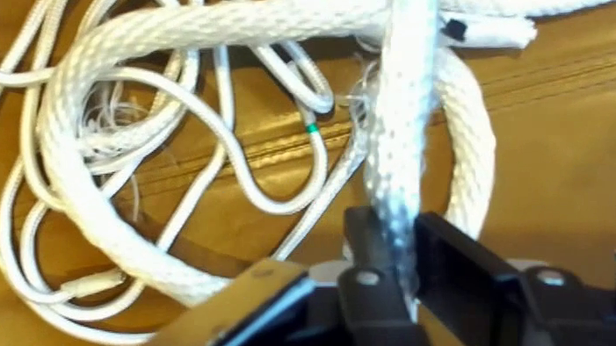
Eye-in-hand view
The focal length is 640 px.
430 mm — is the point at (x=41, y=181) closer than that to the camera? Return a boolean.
True
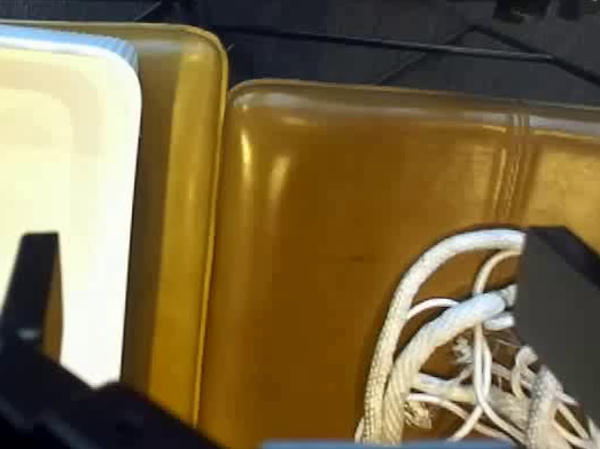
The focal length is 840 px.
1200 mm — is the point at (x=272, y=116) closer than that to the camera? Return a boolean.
True
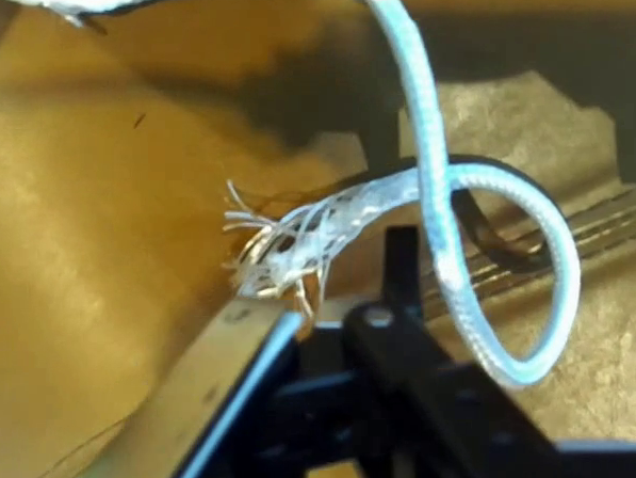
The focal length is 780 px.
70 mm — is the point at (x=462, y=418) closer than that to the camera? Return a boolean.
False
